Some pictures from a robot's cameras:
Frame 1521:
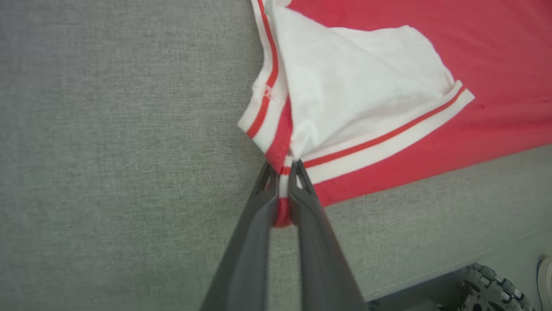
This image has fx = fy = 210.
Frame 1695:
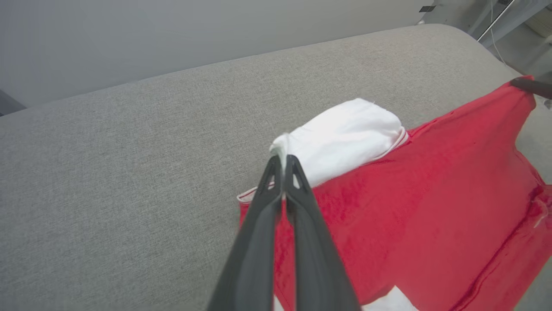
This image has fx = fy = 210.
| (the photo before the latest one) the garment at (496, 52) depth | 7 in |
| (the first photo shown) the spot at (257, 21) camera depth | 5 in |
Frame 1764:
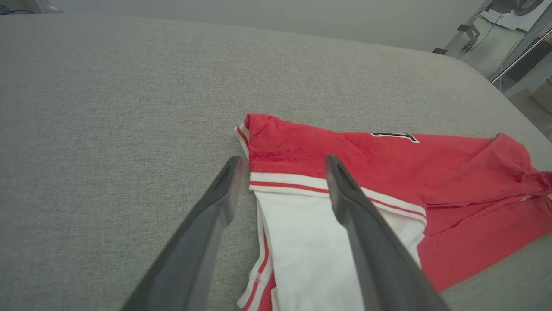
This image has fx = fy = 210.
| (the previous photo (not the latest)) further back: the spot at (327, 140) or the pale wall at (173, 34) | the pale wall at (173, 34) |
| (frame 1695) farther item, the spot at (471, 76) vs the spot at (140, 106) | the spot at (471, 76) |
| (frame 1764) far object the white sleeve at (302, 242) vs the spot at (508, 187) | the spot at (508, 187) |
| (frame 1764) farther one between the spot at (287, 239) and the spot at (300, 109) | the spot at (300, 109) |
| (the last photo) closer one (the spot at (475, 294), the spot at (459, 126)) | the spot at (475, 294) |
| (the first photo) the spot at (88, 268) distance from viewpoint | 4 in |
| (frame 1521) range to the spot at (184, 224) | 5 in |
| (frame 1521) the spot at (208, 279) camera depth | 5 in |
